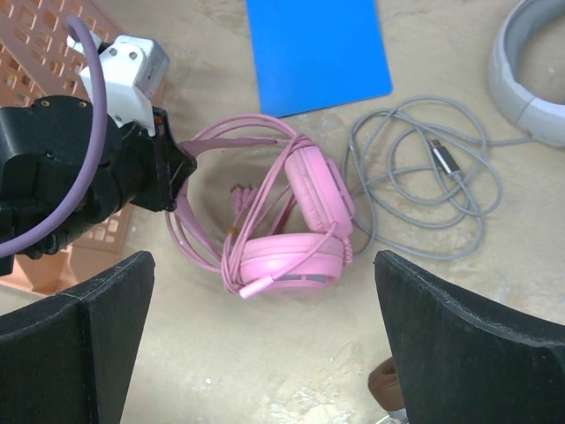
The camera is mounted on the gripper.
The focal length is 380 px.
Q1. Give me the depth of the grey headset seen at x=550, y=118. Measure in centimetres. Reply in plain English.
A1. Measured from the camera, the grey headset seen at x=550, y=118 is 37.0 centimetres away.

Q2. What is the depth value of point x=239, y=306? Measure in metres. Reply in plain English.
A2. From the viewpoint of this photo, point x=239, y=306 is 0.446 metres away.

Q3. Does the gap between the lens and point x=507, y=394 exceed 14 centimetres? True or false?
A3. False.

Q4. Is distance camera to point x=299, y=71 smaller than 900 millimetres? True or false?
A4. True.

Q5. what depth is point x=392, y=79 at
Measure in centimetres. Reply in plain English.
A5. The estimated depth of point x=392, y=79 from the camera is 46.4 centimetres.

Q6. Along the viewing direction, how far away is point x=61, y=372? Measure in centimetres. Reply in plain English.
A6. Point x=61, y=372 sits 8.0 centimetres from the camera.

